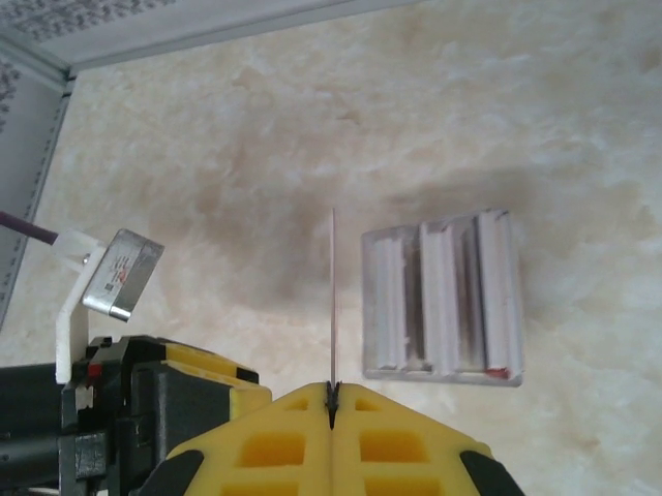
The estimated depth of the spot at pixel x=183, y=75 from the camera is 20.1 in.
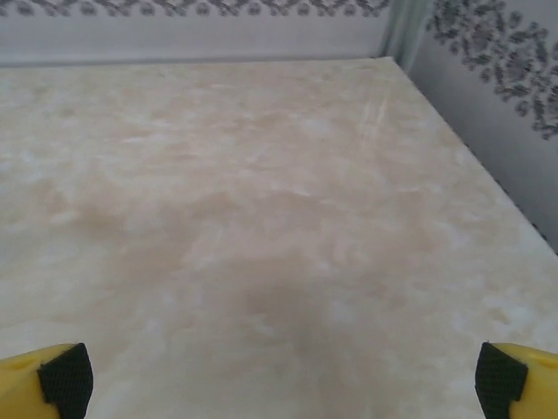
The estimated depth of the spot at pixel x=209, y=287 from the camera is 10.1 in.
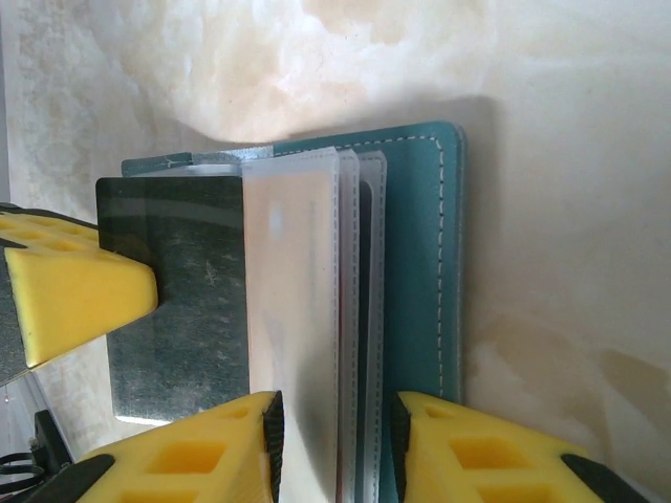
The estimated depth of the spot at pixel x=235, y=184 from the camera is 4.5 in.
